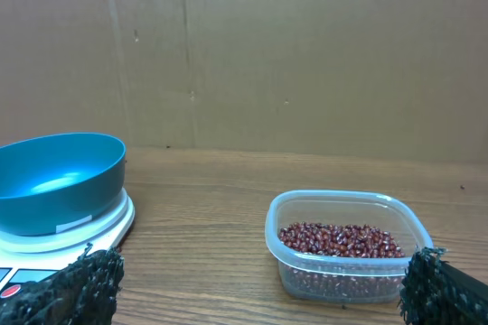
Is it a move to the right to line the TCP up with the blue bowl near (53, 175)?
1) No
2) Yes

1

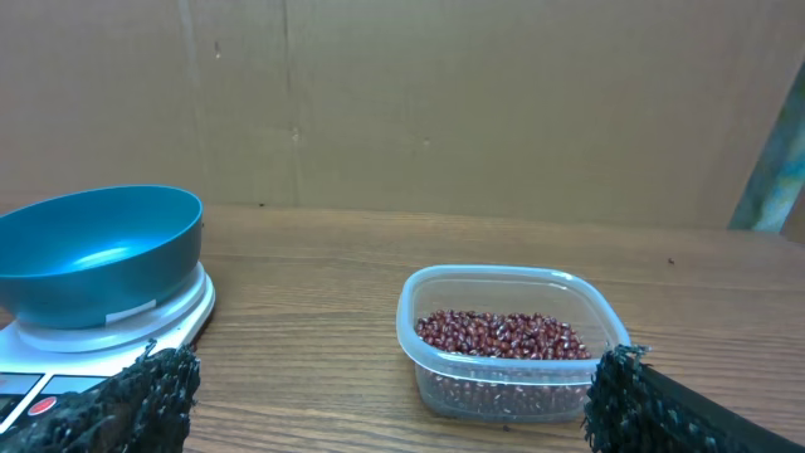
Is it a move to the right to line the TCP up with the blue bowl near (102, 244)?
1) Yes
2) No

2

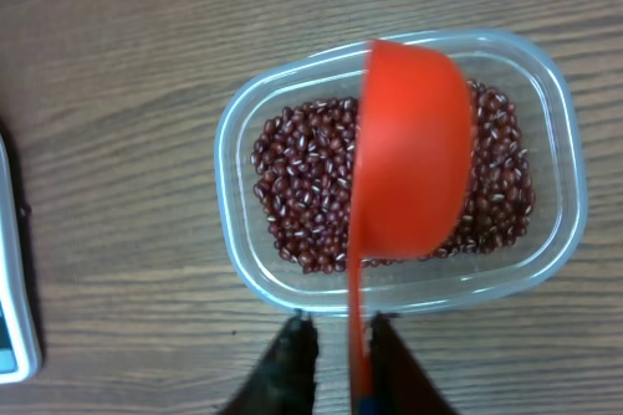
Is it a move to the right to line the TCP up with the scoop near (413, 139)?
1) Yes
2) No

1

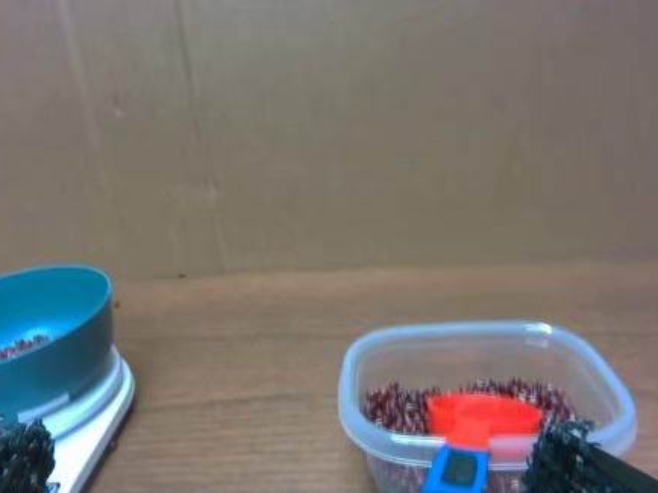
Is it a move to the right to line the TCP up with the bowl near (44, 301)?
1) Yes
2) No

2

